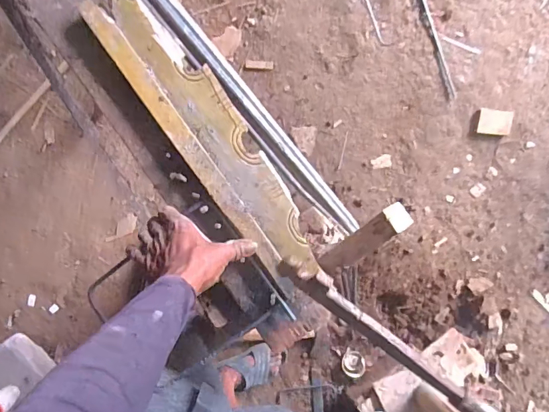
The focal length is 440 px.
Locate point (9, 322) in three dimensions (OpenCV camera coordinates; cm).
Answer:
(-87.9, 38.6, 134.9)

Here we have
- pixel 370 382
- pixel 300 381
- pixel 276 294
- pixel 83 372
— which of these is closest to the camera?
pixel 83 372

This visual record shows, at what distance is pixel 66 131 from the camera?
1.335 m

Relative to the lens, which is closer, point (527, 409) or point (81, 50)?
point (81, 50)

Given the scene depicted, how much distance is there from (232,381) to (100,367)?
0.978 metres

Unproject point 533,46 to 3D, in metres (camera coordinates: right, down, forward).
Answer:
(0.743, -0.451, 1.381)

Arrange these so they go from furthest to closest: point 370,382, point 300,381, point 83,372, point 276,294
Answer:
1. point 300,381
2. point 370,382
3. point 276,294
4. point 83,372

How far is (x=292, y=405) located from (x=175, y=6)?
120.3 centimetres

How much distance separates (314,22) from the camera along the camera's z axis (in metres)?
1.357

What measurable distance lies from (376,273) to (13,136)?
1211 millimetres

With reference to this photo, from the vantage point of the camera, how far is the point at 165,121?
21.75 inches

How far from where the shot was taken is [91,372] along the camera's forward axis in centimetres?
32.8

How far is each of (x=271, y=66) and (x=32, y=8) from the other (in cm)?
84.0

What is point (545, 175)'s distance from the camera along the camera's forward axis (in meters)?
1.382

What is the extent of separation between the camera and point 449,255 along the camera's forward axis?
1339 millimetres

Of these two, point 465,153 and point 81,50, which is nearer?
point 81,50

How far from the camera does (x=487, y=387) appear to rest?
138.6 cm

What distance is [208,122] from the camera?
558 mm

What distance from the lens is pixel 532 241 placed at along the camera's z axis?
1.364 meters

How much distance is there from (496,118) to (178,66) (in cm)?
110.7

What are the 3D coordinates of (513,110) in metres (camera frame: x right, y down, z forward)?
(0.688, -0.269, 1.360)

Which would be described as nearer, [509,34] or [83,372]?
[83,372]

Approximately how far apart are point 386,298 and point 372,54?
2.349 ft
